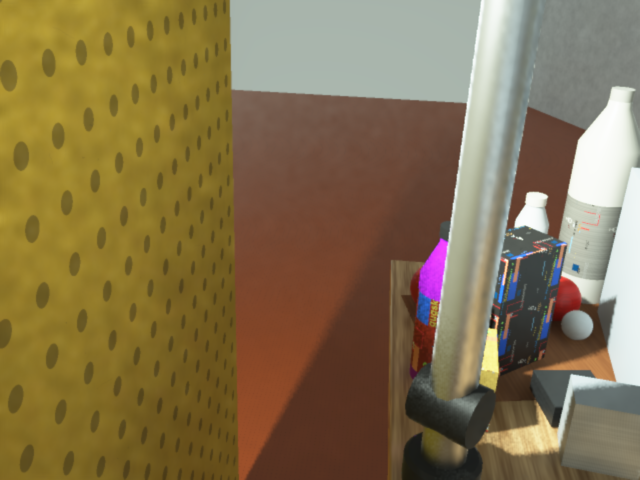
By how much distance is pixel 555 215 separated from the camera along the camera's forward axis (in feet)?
9.87

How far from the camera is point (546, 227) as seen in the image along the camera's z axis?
38.89 inches

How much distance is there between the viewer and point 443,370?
1.865 feet

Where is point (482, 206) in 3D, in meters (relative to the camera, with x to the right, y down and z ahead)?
(0.125, -0.026, 0.504)

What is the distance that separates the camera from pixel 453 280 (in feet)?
1.76

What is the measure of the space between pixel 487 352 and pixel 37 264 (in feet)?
1.52

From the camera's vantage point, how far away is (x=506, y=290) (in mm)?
741

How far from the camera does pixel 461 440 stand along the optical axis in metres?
0.57

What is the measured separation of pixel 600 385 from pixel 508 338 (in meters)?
0.13

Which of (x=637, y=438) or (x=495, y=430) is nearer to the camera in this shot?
(x=637, y=438)

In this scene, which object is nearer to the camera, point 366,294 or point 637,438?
point 637,438

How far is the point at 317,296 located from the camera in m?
2.22

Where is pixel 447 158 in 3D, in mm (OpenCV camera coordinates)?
(740, -473, 3790)

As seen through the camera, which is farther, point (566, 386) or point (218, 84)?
point (218, 84)

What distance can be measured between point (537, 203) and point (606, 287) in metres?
0.15

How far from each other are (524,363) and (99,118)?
57.8cm

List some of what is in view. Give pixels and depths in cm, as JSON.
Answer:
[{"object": "bottle", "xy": [599, 193], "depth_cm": 91.1}]

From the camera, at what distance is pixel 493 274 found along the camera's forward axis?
53.1 centimetres
